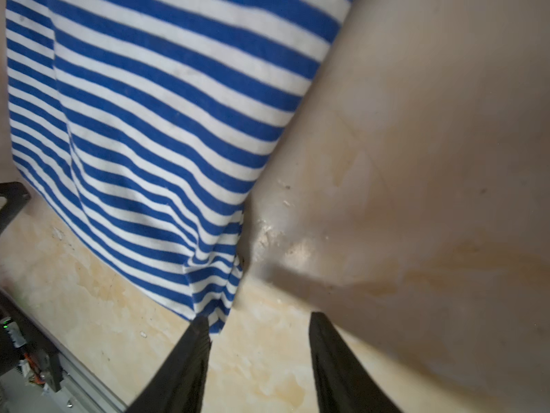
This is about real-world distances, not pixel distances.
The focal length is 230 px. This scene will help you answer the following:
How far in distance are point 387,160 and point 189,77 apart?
2.76 inches

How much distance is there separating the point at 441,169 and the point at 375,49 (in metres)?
0.04

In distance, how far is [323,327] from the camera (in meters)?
0.09

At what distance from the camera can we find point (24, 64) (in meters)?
0.12

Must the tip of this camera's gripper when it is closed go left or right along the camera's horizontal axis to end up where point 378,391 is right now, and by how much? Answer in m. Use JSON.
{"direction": "right", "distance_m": 0.035}

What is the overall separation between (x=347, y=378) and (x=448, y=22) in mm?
94

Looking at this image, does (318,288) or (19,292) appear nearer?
(318,288)

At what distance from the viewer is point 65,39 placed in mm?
88

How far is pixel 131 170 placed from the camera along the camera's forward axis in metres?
0.10

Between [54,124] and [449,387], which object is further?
[54,124]

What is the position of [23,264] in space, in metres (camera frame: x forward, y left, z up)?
(0.265, 0.313, -0.068)

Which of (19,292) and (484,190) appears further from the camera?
(19,292)

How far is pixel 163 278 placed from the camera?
4.58 inches

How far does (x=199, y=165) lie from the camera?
8.3 centimetres

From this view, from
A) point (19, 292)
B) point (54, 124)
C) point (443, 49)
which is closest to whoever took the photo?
point (443, 49)

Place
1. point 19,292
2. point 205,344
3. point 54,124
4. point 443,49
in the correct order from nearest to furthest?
point 443,49 → point 205,344 → point 54,124 → point 19,292

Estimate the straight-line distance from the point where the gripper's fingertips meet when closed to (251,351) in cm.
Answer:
4.3

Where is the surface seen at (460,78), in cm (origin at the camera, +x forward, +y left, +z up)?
(6.7, -5.1, 3.3)

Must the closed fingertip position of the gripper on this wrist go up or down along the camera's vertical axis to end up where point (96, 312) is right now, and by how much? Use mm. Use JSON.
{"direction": "down", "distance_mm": 44}

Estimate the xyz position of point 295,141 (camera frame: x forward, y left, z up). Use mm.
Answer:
(90, -7, 24)

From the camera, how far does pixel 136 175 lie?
0.10m

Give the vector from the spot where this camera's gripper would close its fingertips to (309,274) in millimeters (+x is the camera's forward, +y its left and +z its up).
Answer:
(7, -23, 21)

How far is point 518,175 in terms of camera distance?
0.07 metres

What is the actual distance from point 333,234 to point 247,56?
0.214 feet

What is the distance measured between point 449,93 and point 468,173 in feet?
0.07

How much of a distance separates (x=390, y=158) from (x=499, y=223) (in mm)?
34

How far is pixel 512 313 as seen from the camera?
7.6cm
